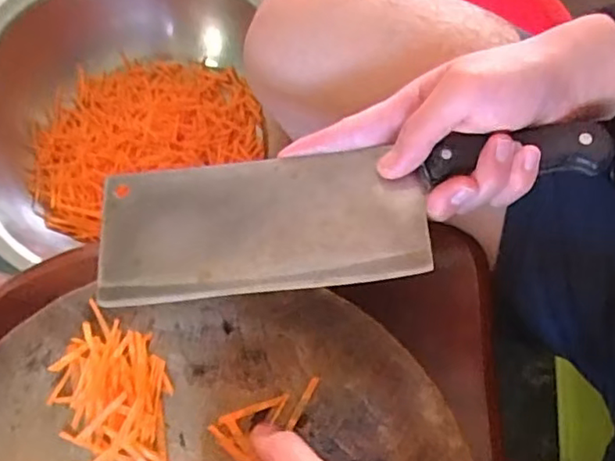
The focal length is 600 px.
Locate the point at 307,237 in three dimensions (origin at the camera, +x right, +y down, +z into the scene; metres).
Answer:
(0.001, 0.004, 0.334)

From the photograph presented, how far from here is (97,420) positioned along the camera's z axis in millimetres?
363

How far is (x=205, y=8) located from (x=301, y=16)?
342 millimetres

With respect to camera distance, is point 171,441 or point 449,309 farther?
point 449,309

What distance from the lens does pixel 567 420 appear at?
68.7cm

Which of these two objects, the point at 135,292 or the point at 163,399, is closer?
the point at 135,292

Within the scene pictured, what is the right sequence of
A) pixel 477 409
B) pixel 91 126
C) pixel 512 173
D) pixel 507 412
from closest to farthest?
pixel 512 173, pixel 477 409, pixel 91 126, pixel 507 412

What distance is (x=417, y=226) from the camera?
12.94 inches

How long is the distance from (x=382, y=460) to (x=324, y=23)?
0.898 ft

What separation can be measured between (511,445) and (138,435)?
1.921 feet

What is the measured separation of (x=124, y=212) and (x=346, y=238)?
128mm

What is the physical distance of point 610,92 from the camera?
0.34m

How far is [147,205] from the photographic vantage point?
356mm

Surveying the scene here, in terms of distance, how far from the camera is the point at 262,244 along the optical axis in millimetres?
336

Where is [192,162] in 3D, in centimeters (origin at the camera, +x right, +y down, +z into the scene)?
(-12.5, -7.5, 68.3)

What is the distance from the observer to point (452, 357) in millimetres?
416

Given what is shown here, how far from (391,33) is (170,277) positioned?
20.1 centimetres

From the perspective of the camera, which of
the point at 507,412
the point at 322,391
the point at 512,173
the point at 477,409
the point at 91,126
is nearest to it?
the point at 512,173

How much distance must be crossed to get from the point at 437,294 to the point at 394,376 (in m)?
0.08

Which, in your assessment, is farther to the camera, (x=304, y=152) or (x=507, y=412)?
(x=507, y=412)

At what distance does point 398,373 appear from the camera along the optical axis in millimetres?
360

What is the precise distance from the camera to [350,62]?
378 millimetres

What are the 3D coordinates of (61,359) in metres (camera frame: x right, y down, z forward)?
(-0.146, 0.078, 0.377)
